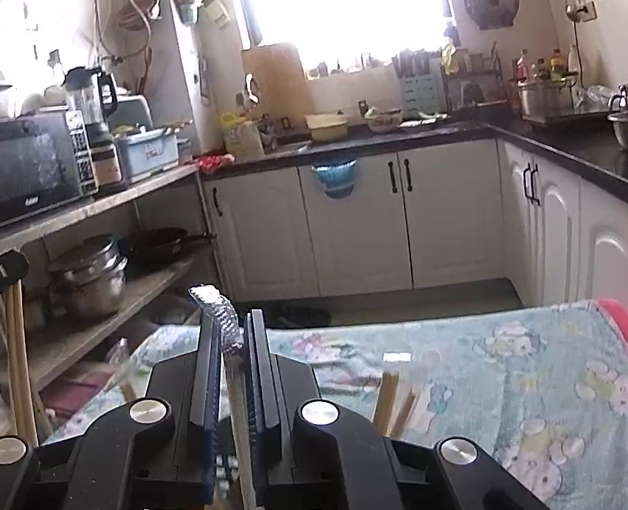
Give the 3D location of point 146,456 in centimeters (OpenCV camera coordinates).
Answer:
(-2.7, 3.6, 6.9)

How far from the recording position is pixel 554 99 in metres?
1.41

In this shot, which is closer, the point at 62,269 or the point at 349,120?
the point at 62,269

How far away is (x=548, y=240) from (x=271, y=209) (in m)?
1.13

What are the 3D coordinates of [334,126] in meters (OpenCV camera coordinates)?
(0.108, -0.592, 2.051)

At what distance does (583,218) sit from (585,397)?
23.15 inches

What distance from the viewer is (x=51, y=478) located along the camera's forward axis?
0.06 m

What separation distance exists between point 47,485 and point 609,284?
0.96 meters

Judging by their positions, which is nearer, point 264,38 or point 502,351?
point 502,351

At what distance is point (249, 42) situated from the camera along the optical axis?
2275 millimetres

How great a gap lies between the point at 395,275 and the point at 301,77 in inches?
44.16

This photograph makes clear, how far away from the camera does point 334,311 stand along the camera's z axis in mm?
1988

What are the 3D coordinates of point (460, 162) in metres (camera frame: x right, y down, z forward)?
(0.588, -0.350, 1.693)

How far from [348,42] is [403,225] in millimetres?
1071

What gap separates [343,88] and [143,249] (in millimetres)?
1290

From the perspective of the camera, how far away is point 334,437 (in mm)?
73

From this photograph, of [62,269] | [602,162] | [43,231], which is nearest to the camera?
[602,162]

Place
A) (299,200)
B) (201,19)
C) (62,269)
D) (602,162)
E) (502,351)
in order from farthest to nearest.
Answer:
(201,19) > (299,200) > (62,269) > (602,162) > (502,351)

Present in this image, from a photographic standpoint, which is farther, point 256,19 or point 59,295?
point 256,19

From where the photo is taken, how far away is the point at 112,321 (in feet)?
4.07

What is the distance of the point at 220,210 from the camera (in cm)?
193.9

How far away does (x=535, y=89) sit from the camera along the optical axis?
1.45 metres

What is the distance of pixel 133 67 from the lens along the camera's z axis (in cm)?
193.5
